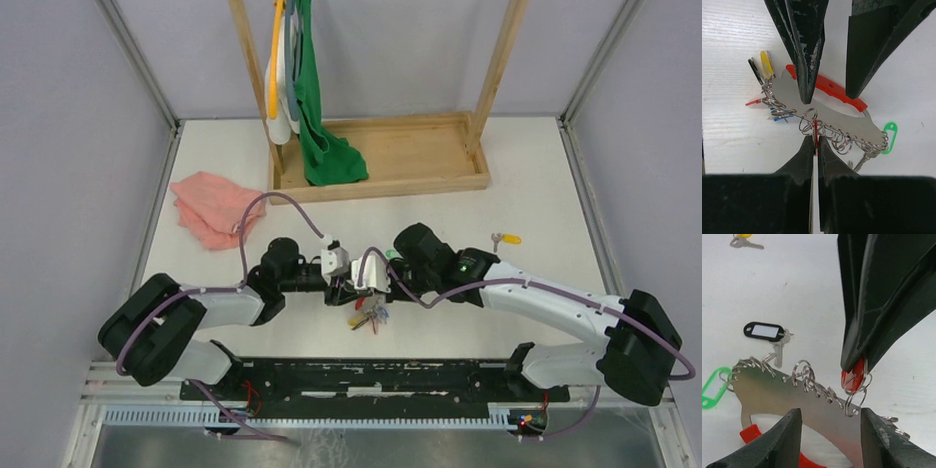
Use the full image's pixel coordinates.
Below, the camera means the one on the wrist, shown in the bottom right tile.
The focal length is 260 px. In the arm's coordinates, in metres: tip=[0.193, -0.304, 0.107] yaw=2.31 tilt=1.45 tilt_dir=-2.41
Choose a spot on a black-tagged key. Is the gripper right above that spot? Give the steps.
Black-tagged key: at (766, 330)
Spot straight below the gripper: (832, 460)
Error right in the picture ≈ -0.075 m
Error up in the picture ≈ 0.147 m
Picture right, in the arm's axes = (cos(yaw), sin(yaw)) = (cos(2.31), sin(2.31)) = (-0.674, 0.739)
Picture up, in the arm's axes = (-sin(yaw), cos(yaw)) = (-0.739, -0.674)
Move = error right × picture right + error up × picture up = -0.075 × (-0.674, 0.739) + 0.147 × (-0.739, -0.674) = (-0.058, -0.155) m
New position = tip + move = (0.193, -0.304) + (-0.058, -0.155) = (0.135, -0.459) m
Distance to move = √((-0.058)² + (-0.155)²) = 0.165 m
Lined up (within 0.02 m)? 0.165 ≥ 0.02, so no
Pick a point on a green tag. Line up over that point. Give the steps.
Green tag: at (715, 390)
Spot straight below the gripper: (832, 460)
Error right in the picture ≈ -0.117 m
Error up in the picture ≈ 0.070 m
Picture right, in the arm's axes = (cos(yaw), sin(yaw)) = (cos(2.31), sin(2.31)) = (-0.674, 0.739)
Picture up, in the arm's axes = (-sin(yaw), cos(yaw)) = (-0.739, -0.674)
Move = error right × picture right + error up × picture up = -0.117 × (-0.674, 0.739) + 0.070 × (-0.739, -0.674) = (0.027, -0.134) m
New position = tip + move = (0.193, -0.304) + (0.027, -0.134) = (0.220, -0.438) m
Distance to move = √(0.027² + (-0.134)²) = 0.137 m
Lined up before moving (within 0.02 m)? 0.137 ≥ 0.02, so no
